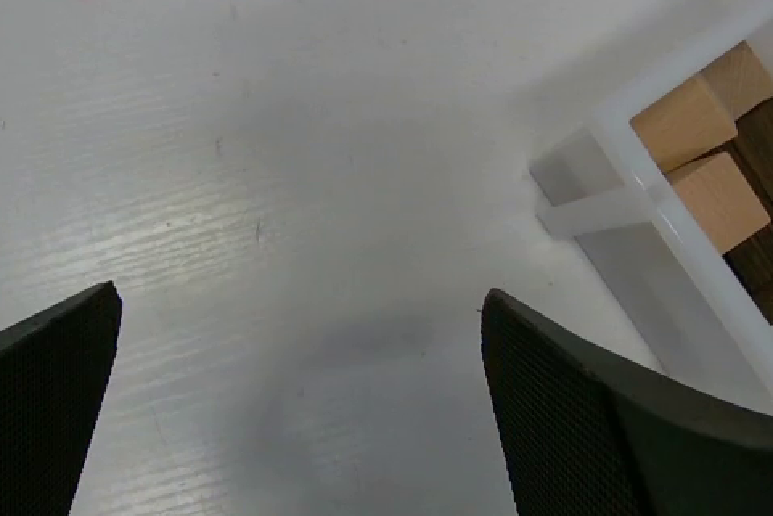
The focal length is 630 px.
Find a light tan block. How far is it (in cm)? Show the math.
Position in the image: (714, 188)
Opposite edges: (695, 162), (746, 238)
Size in the image = √((746 - 695)² + (238 - 162)²) = 92 px
Real size ≈ 3.2 cm
Depth = focal length × real size / size in the image = 630 × 3.2 / 92 = 21.9 cm
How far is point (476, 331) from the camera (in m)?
0.269
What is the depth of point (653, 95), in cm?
20.6
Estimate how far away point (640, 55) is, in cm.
28.9
